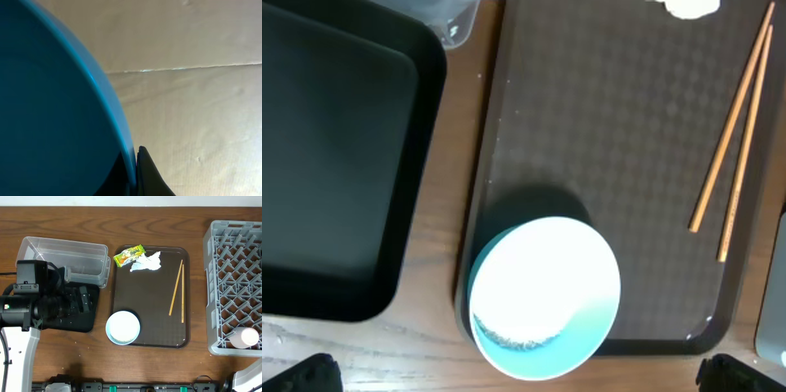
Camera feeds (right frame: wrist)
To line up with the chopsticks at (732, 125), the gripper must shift right.
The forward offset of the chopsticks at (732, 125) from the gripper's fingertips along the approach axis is 34 centimeters.
